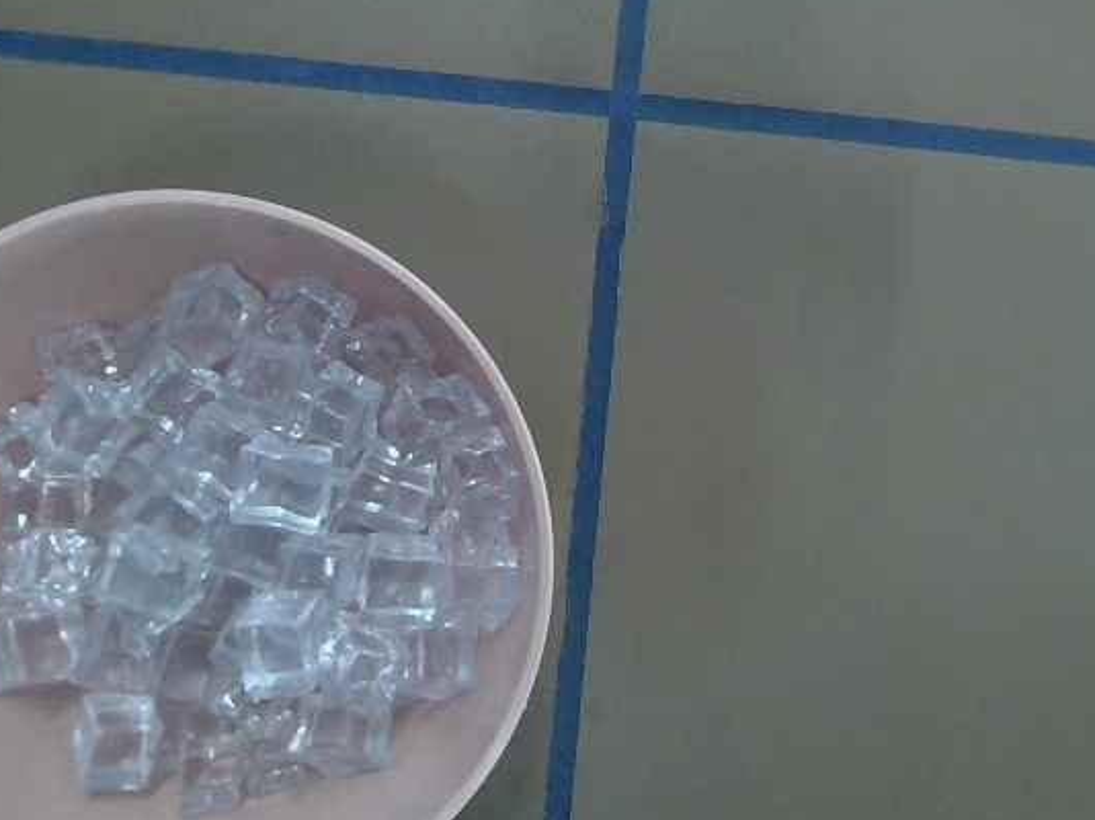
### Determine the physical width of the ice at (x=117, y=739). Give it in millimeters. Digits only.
27

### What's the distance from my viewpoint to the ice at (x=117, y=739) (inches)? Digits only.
11.9

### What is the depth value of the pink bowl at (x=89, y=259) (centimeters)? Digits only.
27.6

